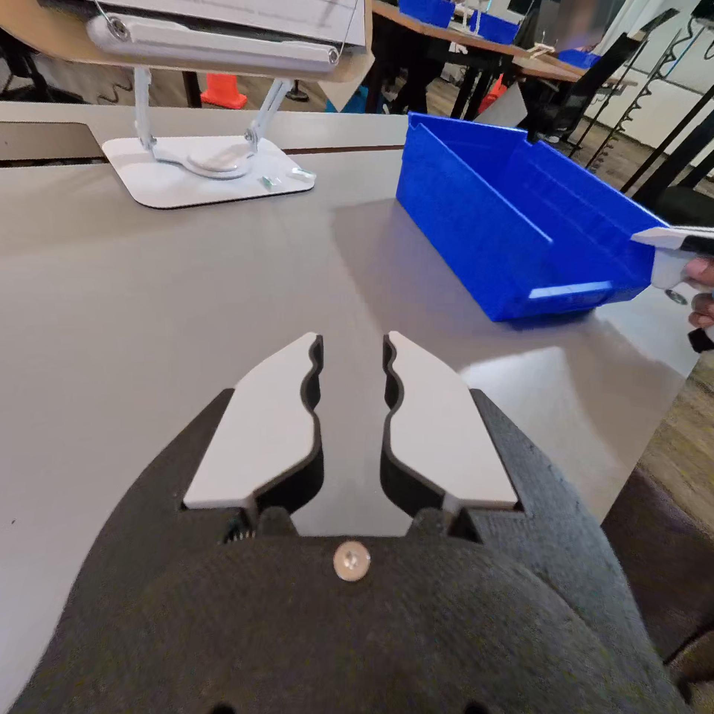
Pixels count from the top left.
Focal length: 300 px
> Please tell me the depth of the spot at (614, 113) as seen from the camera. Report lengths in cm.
427 cm
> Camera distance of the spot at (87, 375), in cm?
20 cm
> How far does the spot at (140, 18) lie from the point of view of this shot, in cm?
21 cm
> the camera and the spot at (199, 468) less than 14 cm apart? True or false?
true
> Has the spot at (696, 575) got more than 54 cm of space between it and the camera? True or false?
false
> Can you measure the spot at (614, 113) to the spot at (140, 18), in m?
6.45 m
